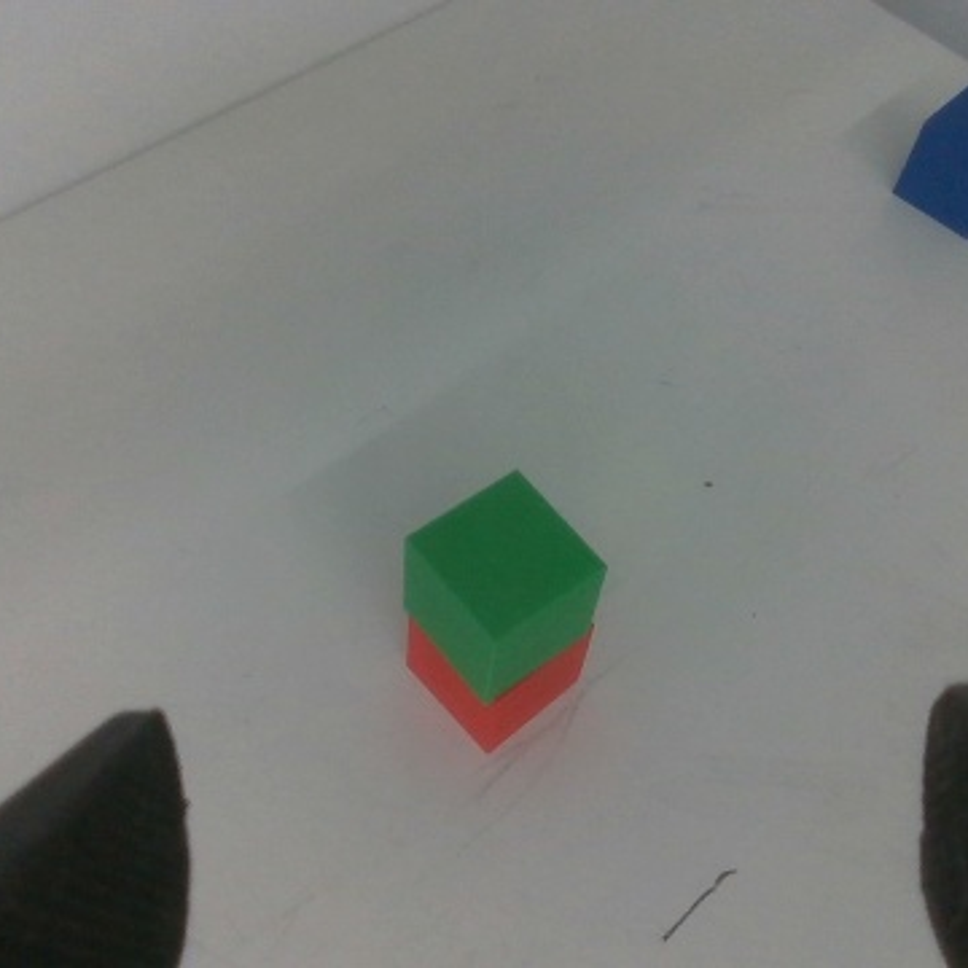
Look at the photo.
Relative to the gripper, the small solid matte green cube seen at (501, 566) is on the left.
The approach-axis offset between the TCP and the small solid matte green cube seen at (501, 566) is 255 millimetres.
